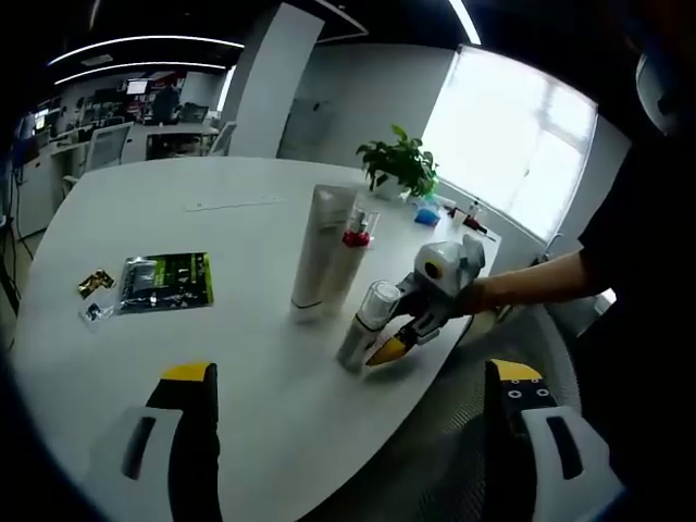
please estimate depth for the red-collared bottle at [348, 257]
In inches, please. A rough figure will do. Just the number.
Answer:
11
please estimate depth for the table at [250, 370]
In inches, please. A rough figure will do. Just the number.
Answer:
9
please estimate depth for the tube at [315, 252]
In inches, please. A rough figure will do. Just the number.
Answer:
10
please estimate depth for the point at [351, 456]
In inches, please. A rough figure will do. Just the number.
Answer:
7
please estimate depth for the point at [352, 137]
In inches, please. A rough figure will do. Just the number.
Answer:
112
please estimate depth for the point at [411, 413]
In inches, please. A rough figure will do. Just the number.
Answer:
9
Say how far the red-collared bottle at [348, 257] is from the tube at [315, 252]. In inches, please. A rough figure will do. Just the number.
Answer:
2
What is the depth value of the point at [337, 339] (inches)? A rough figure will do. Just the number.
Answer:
12
